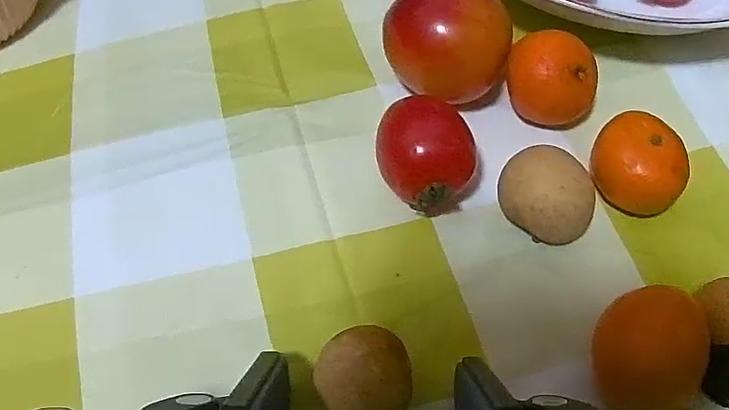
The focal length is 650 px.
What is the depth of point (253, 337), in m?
0.178
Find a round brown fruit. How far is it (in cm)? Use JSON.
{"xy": [365, 365], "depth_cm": 15.2}
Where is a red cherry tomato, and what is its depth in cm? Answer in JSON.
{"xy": [428, 156], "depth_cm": 18.7}
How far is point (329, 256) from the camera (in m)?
0.193
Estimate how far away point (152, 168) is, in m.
0.209
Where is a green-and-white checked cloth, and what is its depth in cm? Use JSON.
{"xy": [93, 216], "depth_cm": 19.8}
